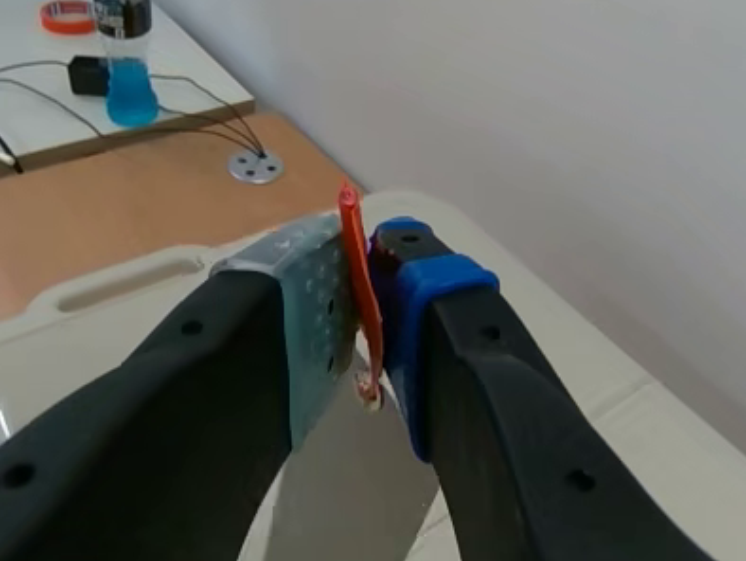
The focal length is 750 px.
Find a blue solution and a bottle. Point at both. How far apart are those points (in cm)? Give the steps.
Blue solution: pixel (131, 105), depth ≈ 102.6 cm
Bottle: pixel (118, 0), depth ≈ 91.4 cm
Offset in the image plane ≈ 11.5 cm
Depth offset = 102.6 - 91.4 = 11.2 cm
Distance = sqrt(offset in the image plane^2 + depth offset^2) = sqrt(11.5^2 + 11.2^2) = 16.1 cm
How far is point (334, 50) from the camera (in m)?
0.968
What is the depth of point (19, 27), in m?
1.176
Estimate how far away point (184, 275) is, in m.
0.539
